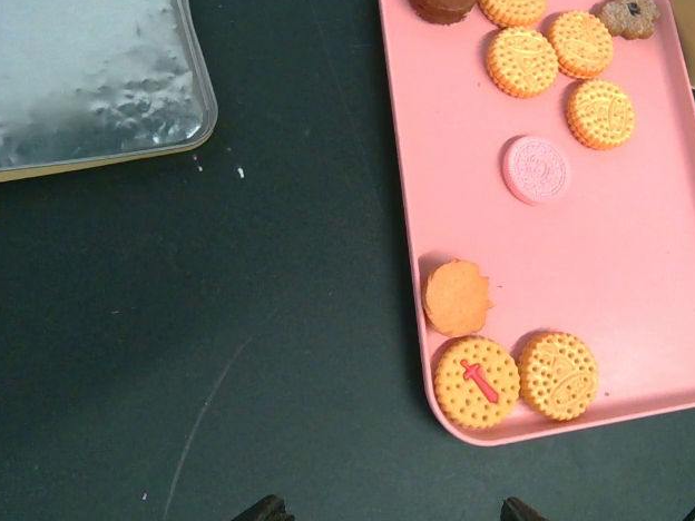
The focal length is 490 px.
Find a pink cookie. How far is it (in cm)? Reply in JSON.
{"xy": [536, 167], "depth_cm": 29.7}
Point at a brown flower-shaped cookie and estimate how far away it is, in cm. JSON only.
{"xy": [627, 15], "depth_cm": 33.5}
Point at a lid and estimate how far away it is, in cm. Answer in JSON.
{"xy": [64, 80], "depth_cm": 23.9}
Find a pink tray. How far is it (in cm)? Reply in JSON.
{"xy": [604, 262], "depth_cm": 30.3}
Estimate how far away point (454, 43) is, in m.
0.304
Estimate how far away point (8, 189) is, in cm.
22.8
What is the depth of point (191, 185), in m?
0.250
